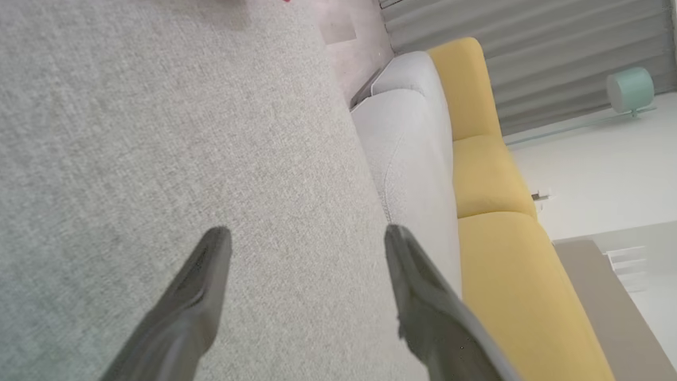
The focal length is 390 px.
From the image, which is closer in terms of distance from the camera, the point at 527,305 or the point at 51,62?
the point at 51,62

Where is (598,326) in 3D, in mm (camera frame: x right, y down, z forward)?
(913, 479, 1406)

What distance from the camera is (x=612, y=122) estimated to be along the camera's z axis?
10.418 feet

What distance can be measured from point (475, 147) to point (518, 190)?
0.782 metres

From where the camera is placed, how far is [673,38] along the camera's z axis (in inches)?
125.23

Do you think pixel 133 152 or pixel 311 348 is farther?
pixel 311 348

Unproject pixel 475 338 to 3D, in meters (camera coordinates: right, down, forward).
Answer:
(0.024, 0.027, 0.071)

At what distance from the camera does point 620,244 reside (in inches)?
73.37

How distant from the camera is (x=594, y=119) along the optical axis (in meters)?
3.382

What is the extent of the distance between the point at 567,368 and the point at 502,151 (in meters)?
1.682

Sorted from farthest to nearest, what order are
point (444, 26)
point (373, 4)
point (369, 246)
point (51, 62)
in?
1. point (444, 26)
2. point (373, 4)
3. point (369, 246)
4. point (51, 62)

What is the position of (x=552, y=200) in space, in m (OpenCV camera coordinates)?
(1.223, 0.060, 2.330)

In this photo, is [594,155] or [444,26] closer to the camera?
[594,155]

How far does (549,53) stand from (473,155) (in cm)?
161.6

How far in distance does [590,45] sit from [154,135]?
397.3cm

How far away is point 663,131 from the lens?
271.0 cm

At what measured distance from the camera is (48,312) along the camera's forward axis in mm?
95

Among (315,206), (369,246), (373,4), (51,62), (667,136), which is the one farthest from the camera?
(373,4)

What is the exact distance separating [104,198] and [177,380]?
7.2 centimetres

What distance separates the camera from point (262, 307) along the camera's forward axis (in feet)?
0.562

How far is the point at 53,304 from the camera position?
96mm

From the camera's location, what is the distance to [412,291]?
0.273 ft

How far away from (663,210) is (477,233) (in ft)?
3.265
